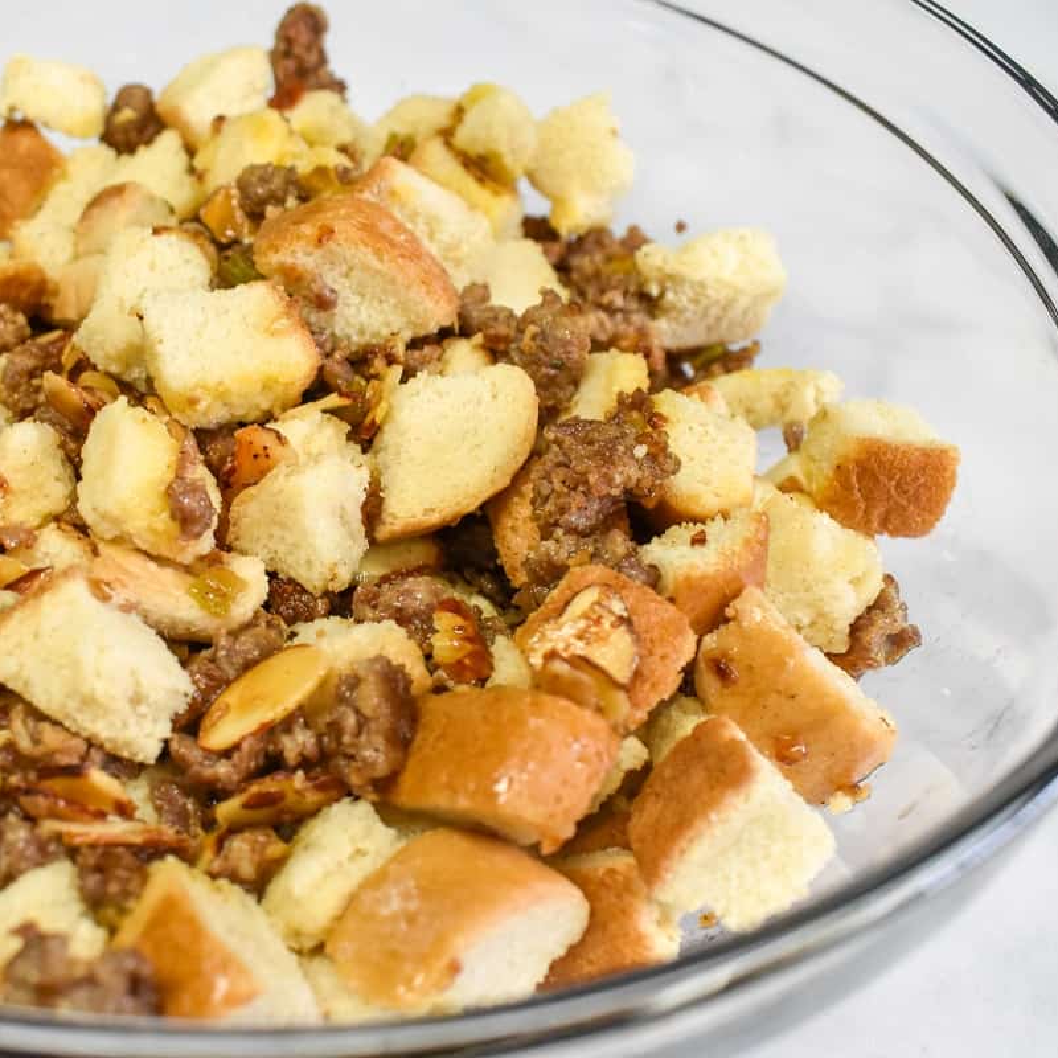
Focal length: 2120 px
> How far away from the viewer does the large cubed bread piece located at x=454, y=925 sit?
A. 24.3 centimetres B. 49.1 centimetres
A.
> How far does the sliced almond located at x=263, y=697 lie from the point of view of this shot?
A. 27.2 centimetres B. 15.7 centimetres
A.
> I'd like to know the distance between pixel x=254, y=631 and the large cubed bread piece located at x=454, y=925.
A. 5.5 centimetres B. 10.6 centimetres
A.
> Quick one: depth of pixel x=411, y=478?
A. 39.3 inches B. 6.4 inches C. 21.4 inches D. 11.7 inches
D.
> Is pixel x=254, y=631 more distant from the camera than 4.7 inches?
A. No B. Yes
B.
